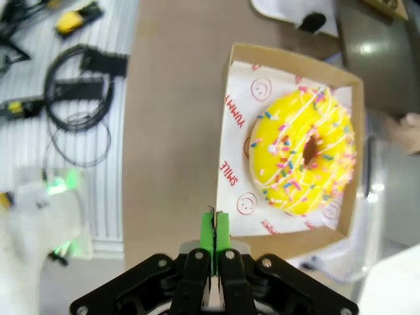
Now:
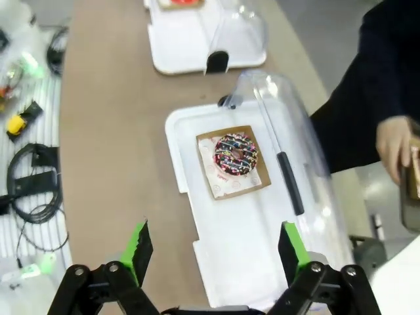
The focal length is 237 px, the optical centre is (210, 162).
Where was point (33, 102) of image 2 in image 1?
[93, 1]
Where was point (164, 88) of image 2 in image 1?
[255, 28]
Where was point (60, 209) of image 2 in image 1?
[103, 122]
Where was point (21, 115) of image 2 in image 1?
[77, 12]
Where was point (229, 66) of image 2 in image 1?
[321, 31]
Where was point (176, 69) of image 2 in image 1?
[273, 13]
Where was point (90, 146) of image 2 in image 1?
[167, 63]
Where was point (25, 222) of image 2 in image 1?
[58, 128]
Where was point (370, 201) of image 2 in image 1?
hidden
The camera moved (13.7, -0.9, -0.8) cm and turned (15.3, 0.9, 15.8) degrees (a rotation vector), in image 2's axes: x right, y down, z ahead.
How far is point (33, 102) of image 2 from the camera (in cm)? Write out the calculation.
In image 1: (93, 1)
Lens distortion: too large to triangulate
Estimated depth ≈ 60.8 cm
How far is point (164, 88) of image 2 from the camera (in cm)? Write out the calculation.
In image 1: (255, 28)
Lens distortion: too large to triangulate
Estimated depth ≈ 55.1 cm
